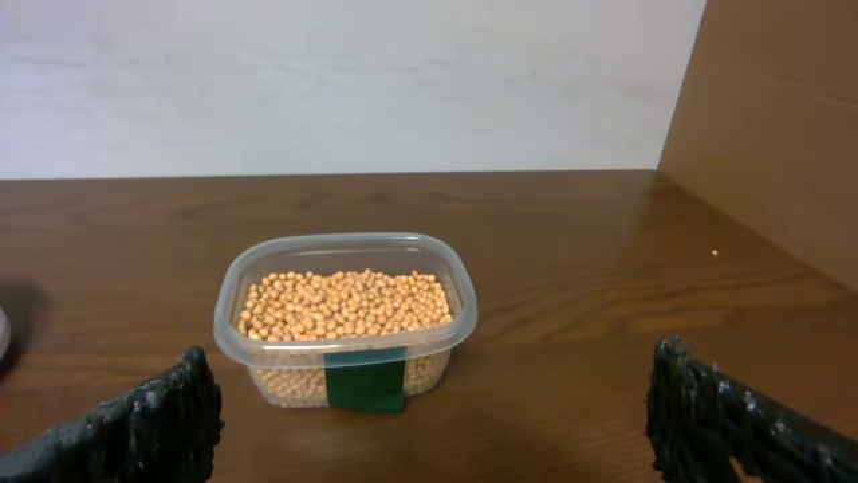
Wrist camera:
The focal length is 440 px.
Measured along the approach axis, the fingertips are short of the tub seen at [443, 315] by 16 cm.
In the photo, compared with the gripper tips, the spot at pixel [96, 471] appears lower.
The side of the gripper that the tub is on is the right.
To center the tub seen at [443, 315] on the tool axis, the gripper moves 1 cm right and 9 cm down.
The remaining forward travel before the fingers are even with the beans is 17 cm.
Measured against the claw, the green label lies left.
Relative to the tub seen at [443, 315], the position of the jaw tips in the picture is lower.
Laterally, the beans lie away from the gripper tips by 5 cm left.
